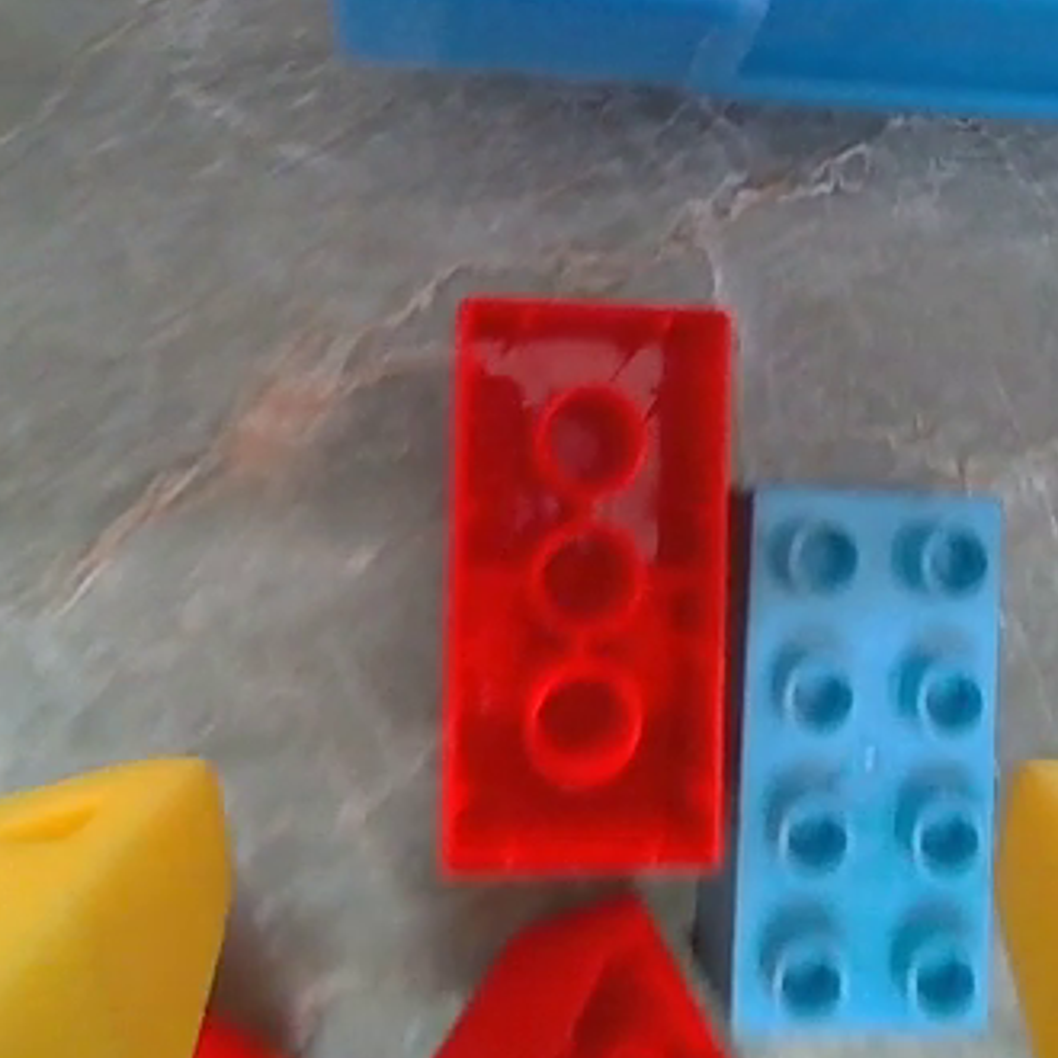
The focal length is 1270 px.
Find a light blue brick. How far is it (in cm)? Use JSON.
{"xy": [873, 764], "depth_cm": 15.0}
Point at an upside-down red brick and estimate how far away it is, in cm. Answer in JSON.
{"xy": [585, 620], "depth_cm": 14.5}
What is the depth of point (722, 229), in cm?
17.2
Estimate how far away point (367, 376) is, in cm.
16.3
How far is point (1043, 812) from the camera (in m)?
0.086
